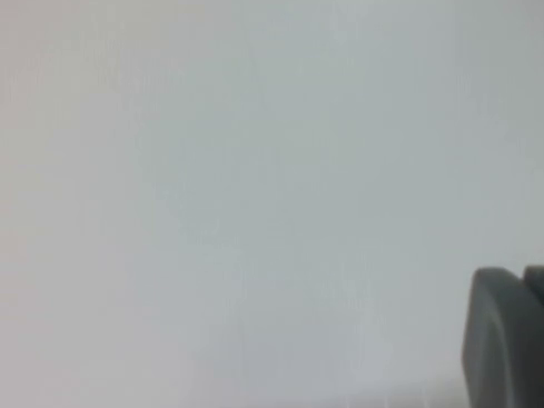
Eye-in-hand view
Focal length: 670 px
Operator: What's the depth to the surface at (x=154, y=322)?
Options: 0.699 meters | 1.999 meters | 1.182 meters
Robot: 0.699 meters
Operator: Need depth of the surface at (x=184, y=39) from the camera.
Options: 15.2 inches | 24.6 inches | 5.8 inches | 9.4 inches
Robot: 24.6 inches
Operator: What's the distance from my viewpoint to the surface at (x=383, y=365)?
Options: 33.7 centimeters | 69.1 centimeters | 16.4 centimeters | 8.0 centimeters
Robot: 69.1 centimeters
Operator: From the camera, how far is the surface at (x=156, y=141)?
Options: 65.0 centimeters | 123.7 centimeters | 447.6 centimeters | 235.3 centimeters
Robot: 65.0 centimeters
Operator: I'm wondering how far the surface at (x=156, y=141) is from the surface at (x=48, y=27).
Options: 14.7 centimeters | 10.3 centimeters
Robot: 14.7 centimeters
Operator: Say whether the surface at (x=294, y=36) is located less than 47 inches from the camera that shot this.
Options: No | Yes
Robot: Yes
